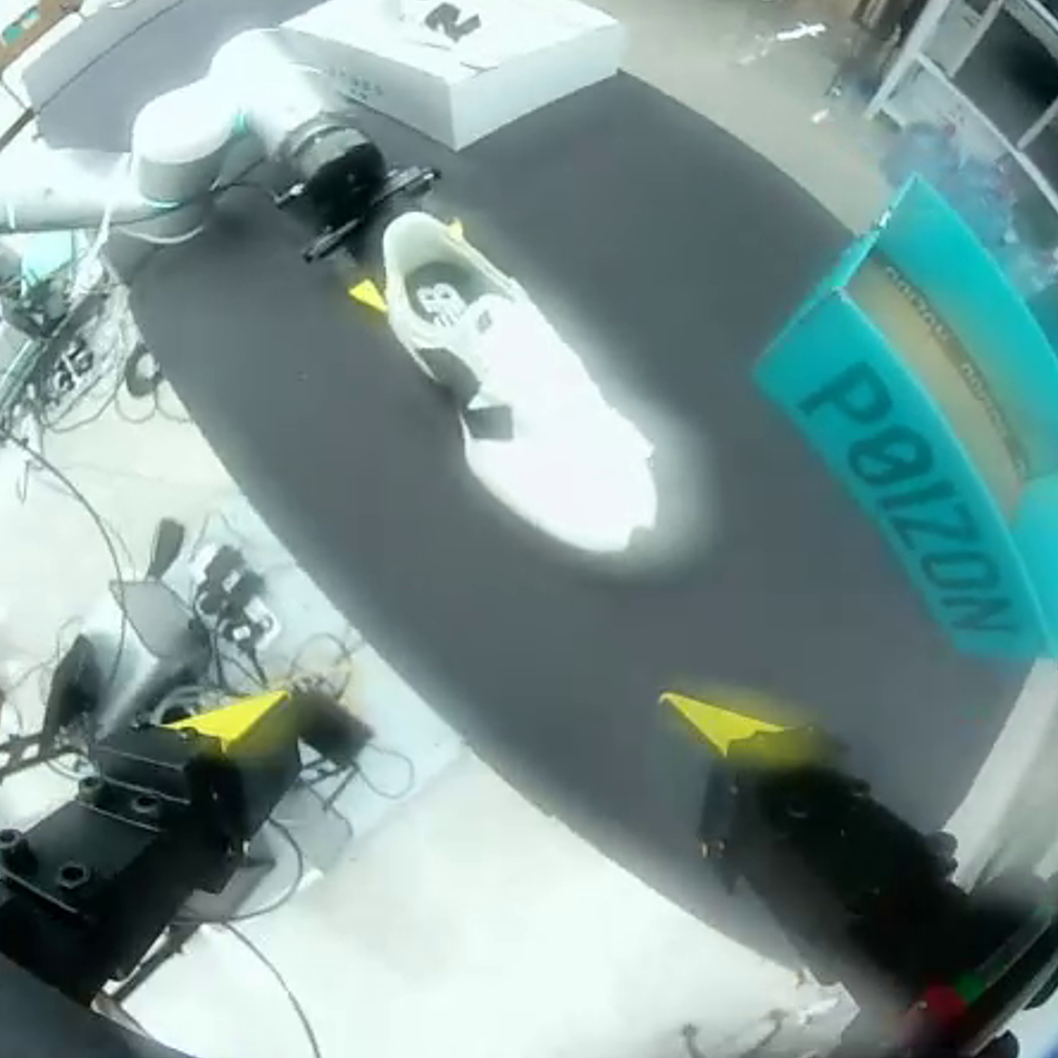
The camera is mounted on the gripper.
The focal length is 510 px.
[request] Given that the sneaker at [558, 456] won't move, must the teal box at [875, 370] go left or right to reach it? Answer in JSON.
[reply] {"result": "left"}
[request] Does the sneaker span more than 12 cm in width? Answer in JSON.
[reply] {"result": false}
